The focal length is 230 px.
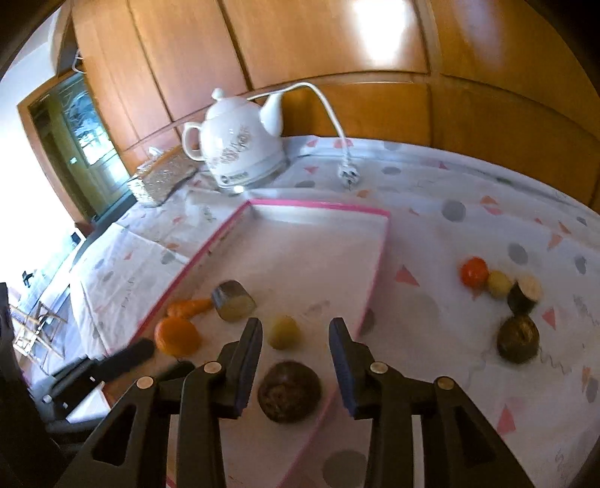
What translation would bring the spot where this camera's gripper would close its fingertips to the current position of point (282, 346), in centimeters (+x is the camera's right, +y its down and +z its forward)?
(-1.1, 2.9, 4.0)

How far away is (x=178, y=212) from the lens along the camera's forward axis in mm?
419

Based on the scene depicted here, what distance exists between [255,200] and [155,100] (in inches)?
27.03

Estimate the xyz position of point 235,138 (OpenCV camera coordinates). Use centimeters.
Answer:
(-9.6, -19.9, 32.7)

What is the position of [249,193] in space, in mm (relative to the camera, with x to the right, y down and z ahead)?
(-73, -110, 358)

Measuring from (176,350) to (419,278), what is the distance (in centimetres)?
22.5

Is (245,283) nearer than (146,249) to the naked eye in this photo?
Yes

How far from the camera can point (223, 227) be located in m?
0.270

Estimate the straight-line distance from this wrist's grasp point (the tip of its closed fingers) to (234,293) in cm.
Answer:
7.8

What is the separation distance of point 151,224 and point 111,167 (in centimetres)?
386.7

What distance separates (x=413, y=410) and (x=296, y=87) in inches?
18.71

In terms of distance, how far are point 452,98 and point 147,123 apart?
3.216 feet

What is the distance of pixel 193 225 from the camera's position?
352 mm

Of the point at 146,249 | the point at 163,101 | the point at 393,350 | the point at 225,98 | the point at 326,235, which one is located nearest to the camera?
the point at 393,350

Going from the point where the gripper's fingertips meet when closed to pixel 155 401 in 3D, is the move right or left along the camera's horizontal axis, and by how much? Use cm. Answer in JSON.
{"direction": "left", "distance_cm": 4.8}

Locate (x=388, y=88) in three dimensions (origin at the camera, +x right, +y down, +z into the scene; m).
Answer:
(0.157, -0.291, 0.282)

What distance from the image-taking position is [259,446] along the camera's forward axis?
4.81 inches

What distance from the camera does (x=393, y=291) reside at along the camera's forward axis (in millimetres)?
188

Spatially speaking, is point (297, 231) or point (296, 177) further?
point (296, 177)

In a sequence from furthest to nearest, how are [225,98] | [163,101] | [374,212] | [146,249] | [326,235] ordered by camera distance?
[163,101] > [146,249] > [225,98] > [326,235] > [374,212]

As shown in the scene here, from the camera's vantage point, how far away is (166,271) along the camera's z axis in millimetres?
290

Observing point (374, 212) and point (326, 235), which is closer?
point (374, 212)

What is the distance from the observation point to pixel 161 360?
18.6 centimetres

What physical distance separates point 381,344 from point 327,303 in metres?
0.058

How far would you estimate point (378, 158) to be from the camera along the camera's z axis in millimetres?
355

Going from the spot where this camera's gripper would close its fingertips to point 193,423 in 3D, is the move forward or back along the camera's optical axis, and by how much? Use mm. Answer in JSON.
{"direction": "back", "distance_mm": 81}

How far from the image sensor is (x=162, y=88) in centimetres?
48.7
